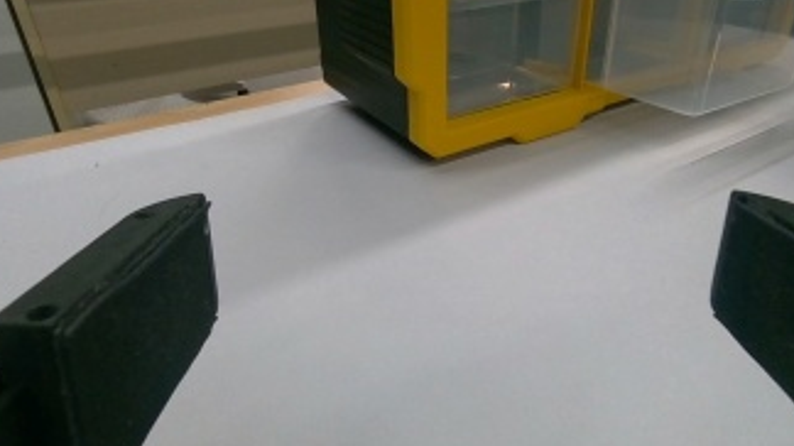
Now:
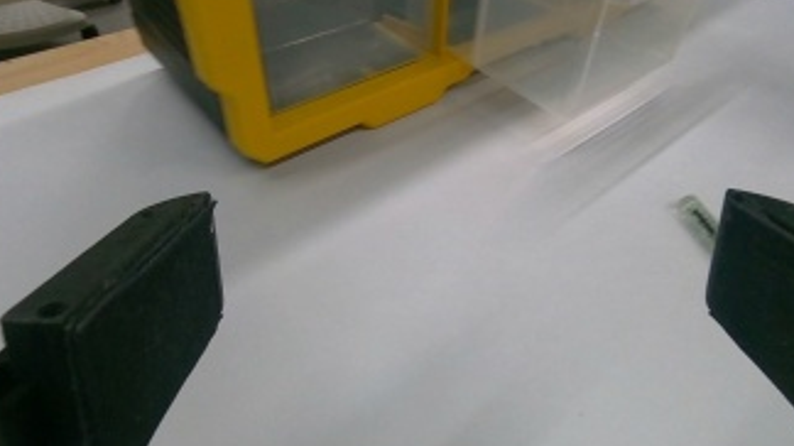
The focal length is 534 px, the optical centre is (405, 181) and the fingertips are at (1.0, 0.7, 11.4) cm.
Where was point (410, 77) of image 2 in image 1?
[554, 101]
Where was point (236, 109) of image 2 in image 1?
[422, 105]
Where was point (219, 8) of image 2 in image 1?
[425, 17]
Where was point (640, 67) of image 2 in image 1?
[763, 89]
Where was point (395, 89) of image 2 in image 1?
[542, 109]
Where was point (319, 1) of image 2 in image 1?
[477, 44]
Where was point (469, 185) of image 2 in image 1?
[613, 182]
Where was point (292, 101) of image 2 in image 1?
[459, 111]
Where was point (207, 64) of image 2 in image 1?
[405, 66]
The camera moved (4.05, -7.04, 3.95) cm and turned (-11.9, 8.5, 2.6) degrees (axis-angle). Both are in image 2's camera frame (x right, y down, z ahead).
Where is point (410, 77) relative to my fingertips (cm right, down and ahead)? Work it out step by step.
Match in image 1: (554, 101)
Lens distortion: small
With the camera's turn undone = (554, 101) rotated by (11.9, -8.5, -2.6) degrees = (471, -19)
Disparity in y = -19 − 77 = -96 px
Pixels from centre = -19 − 181 = -200 px
Depth = (focal length × move down − pixels from centre × move ahead) ÷ disparity = (534 × (-7.04) − (-200) × 3.95) ÷ (-96) = (-3759.36 − (-790)) ÷ (-96) = -2969.36 ÷ (-96) = 30.9 cm
Right of the camera = (x − centre x) × depth ÷ focal length = (410 − 405) × 30.9 ÷ 534 = 0.3 cm
Down from the camera = (y − centre y) × depth ÷ focal length = (77 − 181) × 30.9 ÷ 534 = -6.0 cm
Offset = (right, down, depth) − fingertips = (0.3, -6.0, 30.9) − (1.0, 0.7, 11.4) = (-0.7, -6.7, 19.5) cm
Is that point where the fingertips would close? no
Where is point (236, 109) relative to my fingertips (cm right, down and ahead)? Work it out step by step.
Match in image 1: (422, 105)
Lens distortion: small
With the camera's turn undone = (422, 105) rotated by (11.9, -8.5, -2.6) degrees = (335, -13)
Disparity in y = -13 − 109 = -122 px
Pixels from centre = -13 − 181 = -194 px
Depth = (focal length × move down − pixels from centre × move ahead) ÷ disparity = (534 × (-7.04) − (-194) × 3.95) ÷ (-122) = (-3759.36 − (-766.3)) ÷ (-122) = -2993.06 ÷ (-122) = 24.5 cm
Right of the camera = (x − centre x) × depth ÷ focal length = (236 − 405) × 24.5 ÷ 534 = -7.8 cm
Down from the camera = (y − centre y) × depth ÷ focal length = (109 − 181) × 24.5 ÷ 534 = -3.3 cm
Offset = (right, down, depth) − fingertips = (-7.8, -3.3, 24.5) − (1.0, 0.7, 11.4) = (-8.8, -4.0, 13.1) cm
Is that point where the fingertips would close? no
